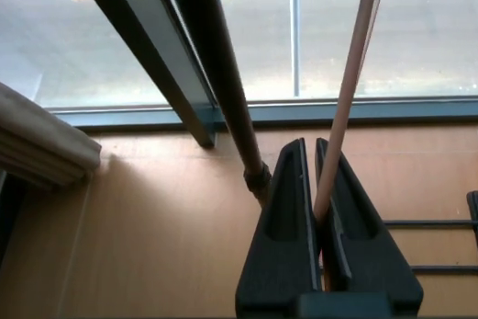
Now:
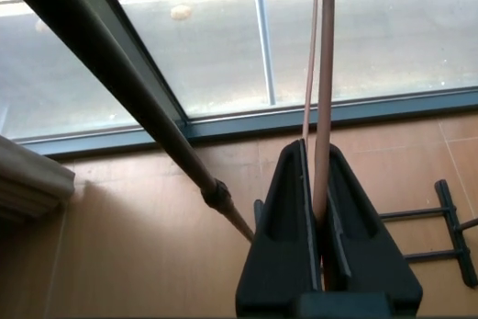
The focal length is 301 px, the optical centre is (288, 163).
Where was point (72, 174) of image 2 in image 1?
[99, 147]
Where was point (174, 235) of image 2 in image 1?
[193, 219]
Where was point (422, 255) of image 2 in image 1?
[445, 267]
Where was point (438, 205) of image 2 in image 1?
[468, 217]
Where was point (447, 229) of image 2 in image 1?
[475, 243]
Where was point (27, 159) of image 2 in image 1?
[59, 129]
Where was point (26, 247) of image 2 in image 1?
[50, 215]
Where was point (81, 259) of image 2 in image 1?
[101, 232]
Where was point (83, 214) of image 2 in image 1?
[106, 188]
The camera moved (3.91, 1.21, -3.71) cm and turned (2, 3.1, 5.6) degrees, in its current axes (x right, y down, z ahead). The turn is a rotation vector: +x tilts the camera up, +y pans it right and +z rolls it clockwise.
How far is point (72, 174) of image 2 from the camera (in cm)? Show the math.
Match in image 1: (99, 147)
Lens distortion: small
With the camera's turn undone = (99, 147) rotated by (-2, -3.1, -5.6) degrees = (75, 177)
Disparity in x = 75 - 72 = 3 px, too small to triangulate
Depth by eye ≈ 122.4 cm
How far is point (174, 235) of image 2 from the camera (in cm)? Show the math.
Match in image 1: (193, 219)
Lens distortion: small
With the camera's turn undone = (193, 219) rotated by (-2, -3.1, -5.6) degrees = (181, 241)
Disparity in x = 181 - 174 = 7 px, too small to triangulate
Depth by eye ≈ 118.8 cm
